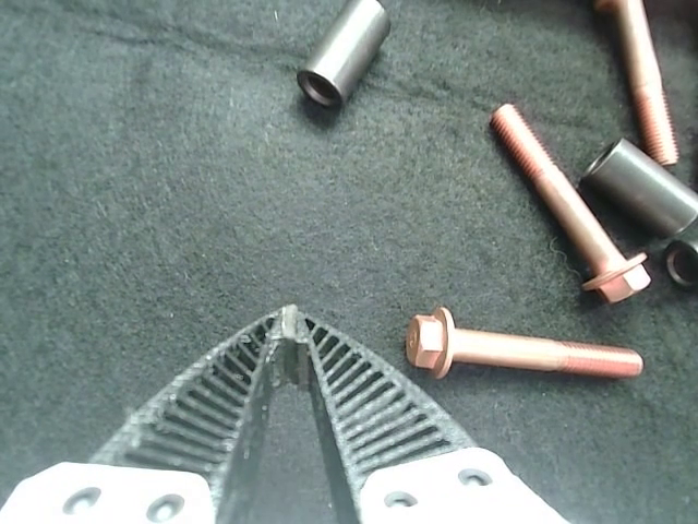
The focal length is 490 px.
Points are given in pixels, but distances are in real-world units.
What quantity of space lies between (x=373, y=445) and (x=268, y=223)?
0.09m

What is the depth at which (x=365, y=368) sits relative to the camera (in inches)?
4.16

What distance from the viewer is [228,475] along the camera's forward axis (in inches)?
3.16

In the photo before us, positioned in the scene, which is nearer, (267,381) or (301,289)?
(267,381)

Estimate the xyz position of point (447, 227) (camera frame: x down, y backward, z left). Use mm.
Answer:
(-9, -161, -36)

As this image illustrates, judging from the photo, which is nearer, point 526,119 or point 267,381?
point 267,381

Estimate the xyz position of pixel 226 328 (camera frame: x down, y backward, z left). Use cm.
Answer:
(2.2, -14.8, 3.3)

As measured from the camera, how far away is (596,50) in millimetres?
174

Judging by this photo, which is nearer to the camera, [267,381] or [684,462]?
[267,381]

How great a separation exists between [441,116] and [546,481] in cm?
11.9

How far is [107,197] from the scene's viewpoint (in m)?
0.15

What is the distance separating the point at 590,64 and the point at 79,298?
0.604 feet

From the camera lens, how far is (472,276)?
158 millimetres

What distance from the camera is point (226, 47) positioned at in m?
0.17

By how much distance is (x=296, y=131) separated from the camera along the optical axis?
16.5cm

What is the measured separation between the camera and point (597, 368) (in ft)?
0.48

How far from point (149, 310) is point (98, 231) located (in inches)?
1.16
